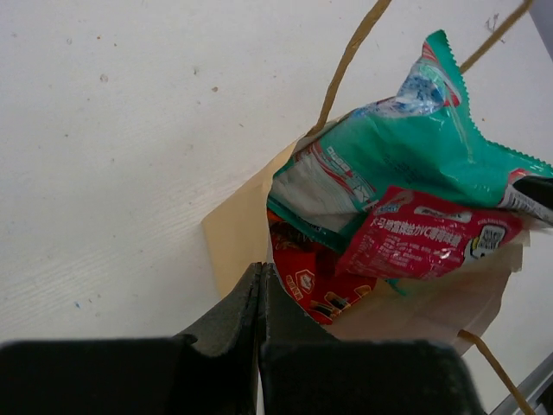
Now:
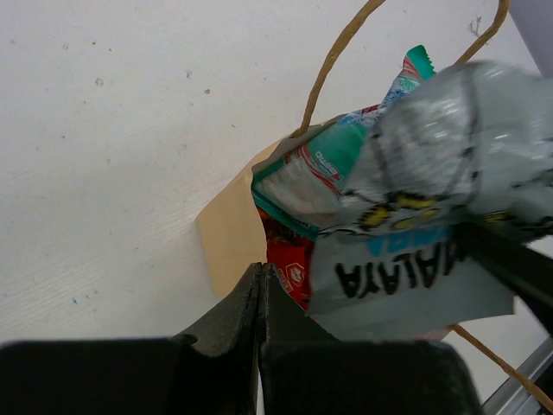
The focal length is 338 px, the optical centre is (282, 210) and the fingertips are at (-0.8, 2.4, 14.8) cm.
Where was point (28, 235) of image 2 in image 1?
[29, 237]
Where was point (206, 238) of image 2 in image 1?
[212, 242]
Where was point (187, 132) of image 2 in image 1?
[194, 132]
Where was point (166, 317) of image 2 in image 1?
[170, 321]
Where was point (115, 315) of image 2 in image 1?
[118, 319]
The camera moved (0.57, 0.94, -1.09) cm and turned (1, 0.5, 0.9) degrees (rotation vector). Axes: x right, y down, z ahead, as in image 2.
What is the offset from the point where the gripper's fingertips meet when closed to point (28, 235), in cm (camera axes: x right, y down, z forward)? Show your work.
Same point in image 1: (29, 237)
Lens distortion: small
Corrected for the turn = (29, 237) rotated by (-1, -0.5, -0.9) degrees = (24, 247)
Parallax in y = 247 - 235 = 12 px
Pixels from centre = 247 - 210 = 37 px
Depth = (focal length · move down - pixels from centre · move ahead) / parallax = (338 · 0.94 - 37 · (-1.09)) / 12 = (317.72 - (-40.33)) / 12 = 358.05 / 12 = 29.8 cm
Right of the camera ≈ -22.8 cm
Down from the camera ≈ 2.3 cm
Offset = (right, down, depth) - fingertips = (-22.8, 2.3, 29.8) - (-0.8, 2.4, 14.8) = (-22.0, -0.1, 15.0) cm
Between the fingers? no
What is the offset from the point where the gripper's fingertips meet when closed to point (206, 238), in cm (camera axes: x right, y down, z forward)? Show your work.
Same point in image 1: (212, 242)
Lens distortion: small
Corrected for the turn = (212, 242) rotated by (-1, -0.5, -0.9) degrees = (209, 249)
Parallax in y = 249 - 238 = 11 px
Pixels from centre = 249 - 210 = 39 px
Depth = (focal length · move down - pixels from centre · move ahead) / parallax = (338 · 0.94 - 39 · (-1.09)) / 11 = (317.72 - (-42.51)) / 11 = 360.23 / 11 = 32.7 cm
Right of the camera = (x - centre x) · depth / focal length = (206 - 282) · 32.7 / 338 = -7.4 cm
Down from the camera = (y - centre y) · depth / focal length = (238 - 210) · 32.7 / 338 = 2.7 cm
Offset = (right, down, depth) - fingertips = (-7.4, 2.7, 32.7) - (-0.8, 2.4, 14.8) = (-6.6, 0.3, 17.9) cm
Between the fingers? no
